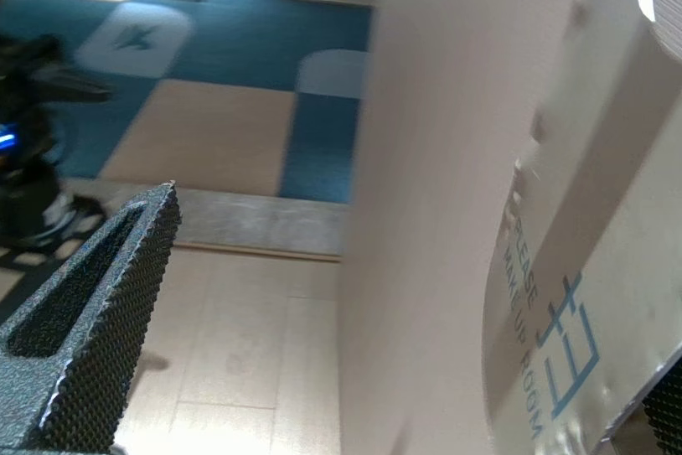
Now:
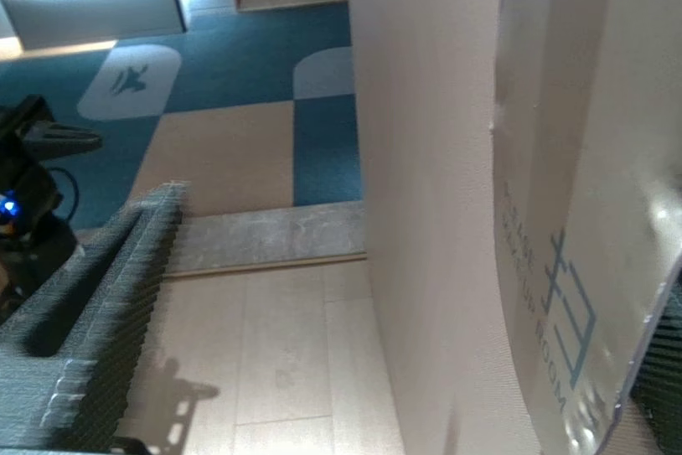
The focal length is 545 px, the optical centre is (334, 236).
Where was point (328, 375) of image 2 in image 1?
[280, 369]
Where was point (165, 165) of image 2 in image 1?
[155, 129]
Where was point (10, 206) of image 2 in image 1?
[0, 141]
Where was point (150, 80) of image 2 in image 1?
[155, 42]
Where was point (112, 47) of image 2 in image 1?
[124, 0]
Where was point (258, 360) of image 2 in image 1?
[213, 341]
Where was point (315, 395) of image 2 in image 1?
[264, 386]
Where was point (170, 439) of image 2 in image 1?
hidden
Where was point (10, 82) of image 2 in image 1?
[15, 13]
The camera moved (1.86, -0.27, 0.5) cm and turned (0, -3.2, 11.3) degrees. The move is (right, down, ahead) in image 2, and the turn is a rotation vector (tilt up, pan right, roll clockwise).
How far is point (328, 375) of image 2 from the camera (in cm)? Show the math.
In image 1: (280, 369)
Lens distortion: small
Without the rotation = (280, 369) rotated by (0, 3.2, -11.3) degrees = (337, 374)
Parallax in x = 337 − 328 = 9 px, too small to triangulate
Depth by eye ≈ 114.9 cm
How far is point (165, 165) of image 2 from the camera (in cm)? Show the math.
In image 1: (155, 129)
Lens distortion: small
Without the rotation = (155, 129) rotated by (0, 3.2, -11.3) degrees = (171, 164)
Parallax in x = 171 − 165 = 6 px, too small to triangulate
Depth by eye ≈ 189.8 cm
